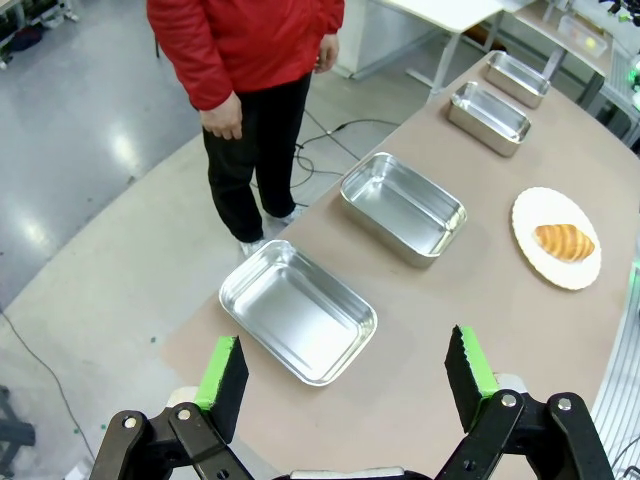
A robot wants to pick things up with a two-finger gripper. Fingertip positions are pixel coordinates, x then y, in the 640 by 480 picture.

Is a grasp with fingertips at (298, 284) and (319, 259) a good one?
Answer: Yes

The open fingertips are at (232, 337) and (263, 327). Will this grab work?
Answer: Yes

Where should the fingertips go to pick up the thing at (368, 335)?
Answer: [[246, 349], [267, 334]]

